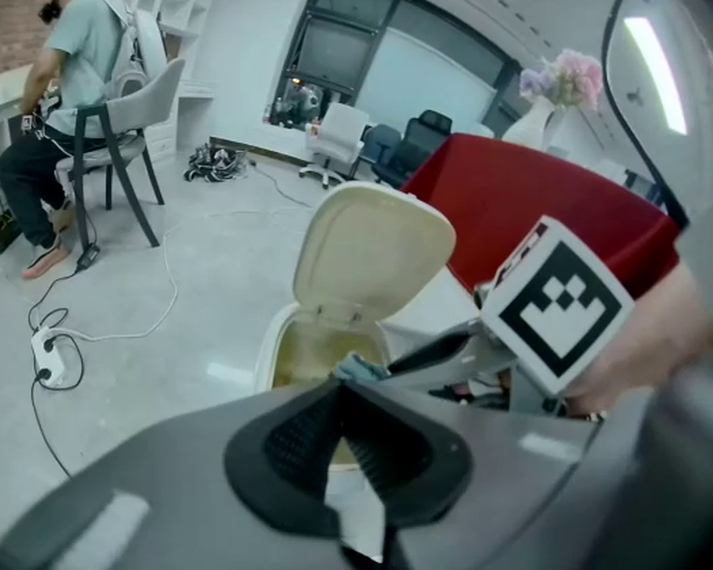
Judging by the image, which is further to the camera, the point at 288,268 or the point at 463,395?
the point at 288,268

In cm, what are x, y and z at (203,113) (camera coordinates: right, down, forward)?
(-159.0, -183.1, 140.9)

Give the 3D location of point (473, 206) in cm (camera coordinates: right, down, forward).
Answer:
(23.5, -15.3, 36.8)

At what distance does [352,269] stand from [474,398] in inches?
8.02

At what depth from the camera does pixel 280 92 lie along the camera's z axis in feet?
6.02

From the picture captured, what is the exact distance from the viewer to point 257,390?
225 mm

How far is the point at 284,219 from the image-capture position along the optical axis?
125.0 cm

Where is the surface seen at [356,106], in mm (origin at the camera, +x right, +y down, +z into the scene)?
(43, -2199, 2035)

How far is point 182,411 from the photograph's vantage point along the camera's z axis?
0.40m

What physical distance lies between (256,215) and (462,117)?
9.627ft

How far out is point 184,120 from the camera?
1.37 meters

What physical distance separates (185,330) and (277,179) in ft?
5.33

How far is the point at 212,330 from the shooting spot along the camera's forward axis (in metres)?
0.60

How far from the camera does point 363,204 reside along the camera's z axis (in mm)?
200

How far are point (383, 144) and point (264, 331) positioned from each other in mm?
1793

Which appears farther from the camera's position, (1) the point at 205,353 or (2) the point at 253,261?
(2) the point at 253,261

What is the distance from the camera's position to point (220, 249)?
2.799 ft

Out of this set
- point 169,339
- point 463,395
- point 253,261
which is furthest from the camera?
point 253,261

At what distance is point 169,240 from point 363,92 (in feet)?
8.68

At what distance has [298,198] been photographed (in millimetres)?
1543

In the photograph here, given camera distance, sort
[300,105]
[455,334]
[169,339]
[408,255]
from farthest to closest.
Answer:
1. [300,105]
2. [169,339]
3. [408,255]
4. [455,334]

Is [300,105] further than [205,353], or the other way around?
[300,105]

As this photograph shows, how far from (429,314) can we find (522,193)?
956 mm
